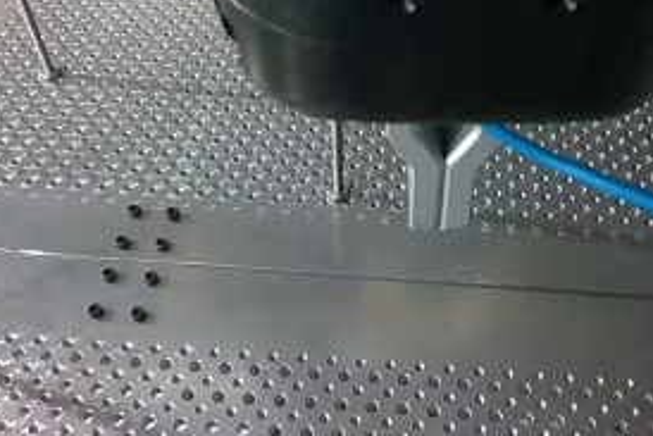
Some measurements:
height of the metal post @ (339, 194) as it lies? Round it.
7 cm
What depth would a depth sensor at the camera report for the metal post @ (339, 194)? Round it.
59 cm
